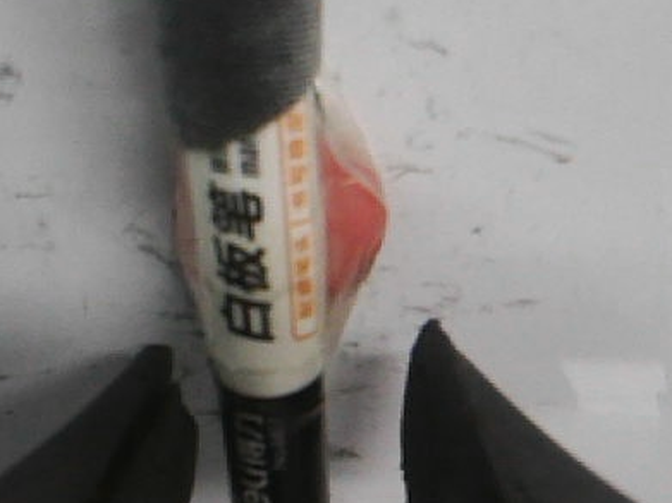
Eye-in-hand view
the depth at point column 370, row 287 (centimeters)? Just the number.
13.3
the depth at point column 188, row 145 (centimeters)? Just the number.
9.5
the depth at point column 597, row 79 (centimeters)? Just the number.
11.9
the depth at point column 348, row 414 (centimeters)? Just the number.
14.5
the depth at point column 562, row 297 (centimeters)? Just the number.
13.7
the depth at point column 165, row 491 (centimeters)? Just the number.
11.3
